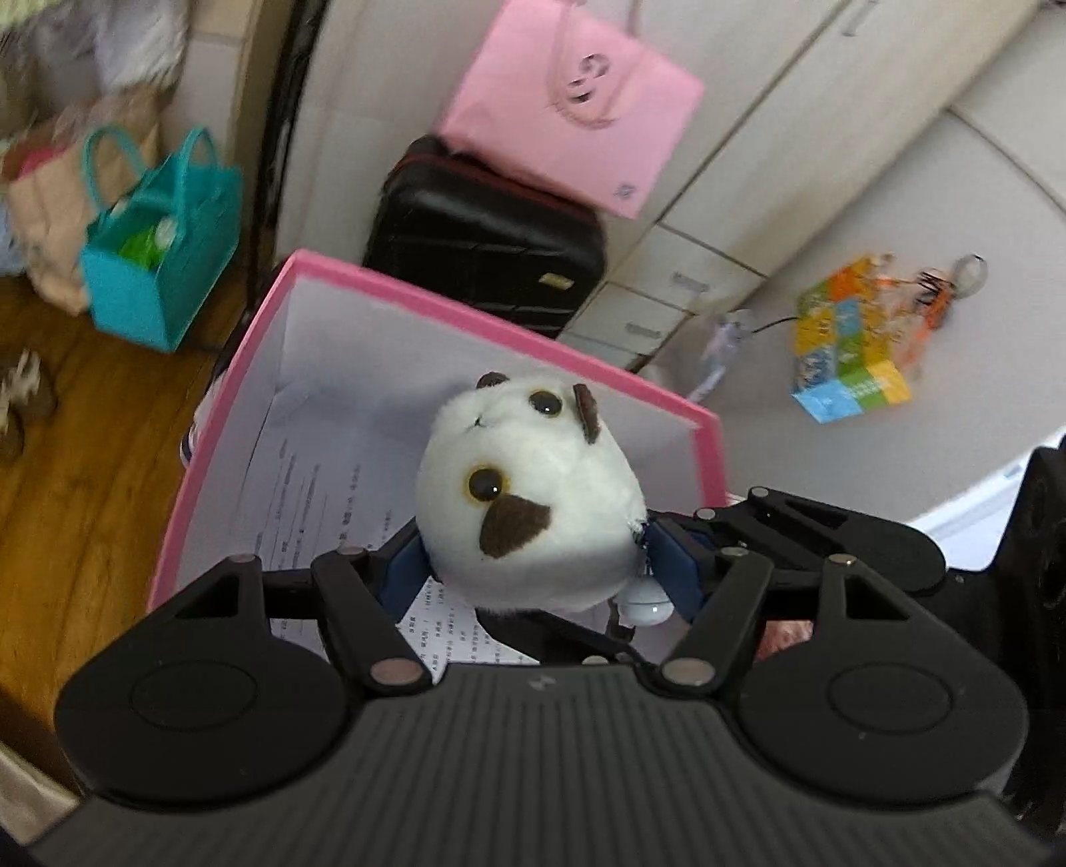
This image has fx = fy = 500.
If only the left half of the picture were kept, would the teal handbag be cropped out?
=> no
Which has fewer pixel columns between it and the image's right edge: the teal handbag or the white plush toy?
=> the white plush toy
If this photo were turned upside down, which would then appear higher in it: the teal handbag or the white plush toy?
=> the white plush toy
If the items were listed from top to bottom as they appear in the image, would the white plush toy come before the teal handbag?
=> no
